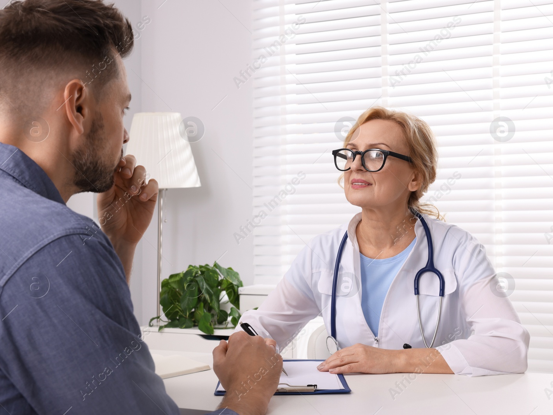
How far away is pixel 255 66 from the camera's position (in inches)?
123

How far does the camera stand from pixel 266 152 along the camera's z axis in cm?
310

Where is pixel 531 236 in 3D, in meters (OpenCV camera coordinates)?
(1.35, 0.15, 2.62)

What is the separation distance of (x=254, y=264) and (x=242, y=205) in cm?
38

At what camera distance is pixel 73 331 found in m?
0.64

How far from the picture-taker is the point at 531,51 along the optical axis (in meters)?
2.63

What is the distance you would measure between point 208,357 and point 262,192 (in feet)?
5.50

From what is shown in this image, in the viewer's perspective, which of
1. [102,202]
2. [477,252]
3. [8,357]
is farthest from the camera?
[477,252]

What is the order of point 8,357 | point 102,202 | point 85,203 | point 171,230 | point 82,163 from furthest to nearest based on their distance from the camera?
point 171,230
point 85,203
point 102,202
point 82,163
point 8,357

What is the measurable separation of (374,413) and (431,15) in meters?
2.45

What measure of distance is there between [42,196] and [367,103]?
2.39 m

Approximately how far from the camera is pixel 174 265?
10.8ft

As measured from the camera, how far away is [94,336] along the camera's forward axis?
2.14 feet

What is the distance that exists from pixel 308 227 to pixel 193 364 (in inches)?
67.7

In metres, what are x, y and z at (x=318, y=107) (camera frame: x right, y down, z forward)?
(0.26, -0.61, 3.01)

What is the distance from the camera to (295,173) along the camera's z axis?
10.0 ft

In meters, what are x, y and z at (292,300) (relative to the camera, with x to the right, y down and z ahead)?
(0.06, 0.33, 1.74)

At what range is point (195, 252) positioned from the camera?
324 cm

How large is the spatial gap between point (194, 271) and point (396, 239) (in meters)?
1.27

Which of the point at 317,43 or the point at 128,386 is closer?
the point at 128,386

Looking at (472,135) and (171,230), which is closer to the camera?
(472,135)

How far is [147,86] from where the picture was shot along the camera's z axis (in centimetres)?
341

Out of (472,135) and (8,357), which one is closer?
(8,357)
